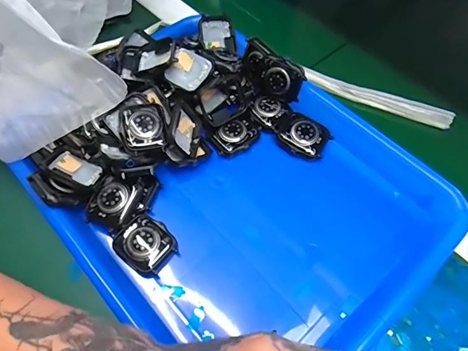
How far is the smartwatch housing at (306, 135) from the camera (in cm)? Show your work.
Edge pixels: (278, 122), (324, 148)
True size ≈ 4.7 cm
Size in the image = sqrt((324 - 278)^2 + (148 - 122)^2) = 53 px
Focal length ≈ 370 px
Depth = focal length * true size / size in the image = 370 * 4.7 / 53 = 32.8 cm
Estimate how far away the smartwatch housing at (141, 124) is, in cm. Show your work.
Edge pixels: (141, 104), (141, 150)
True size ≈ 3.8 cm
Size in the image = 150 - 104 = 46 px
Depth = focal length * true size / size in the image = 370 * 3.8 / 46 = 30.6 cm
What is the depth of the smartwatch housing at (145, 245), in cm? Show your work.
Edge pixels: (127, 225), (165, 264)
True size ≈ 4.2 cm
Size in the image = sqrt((165 - 127)^2 + (264 - 225)^2) = 54 px
Depth = focal length * true size / size in the image = 370 * 4.2 / 54 = 28.8 cm
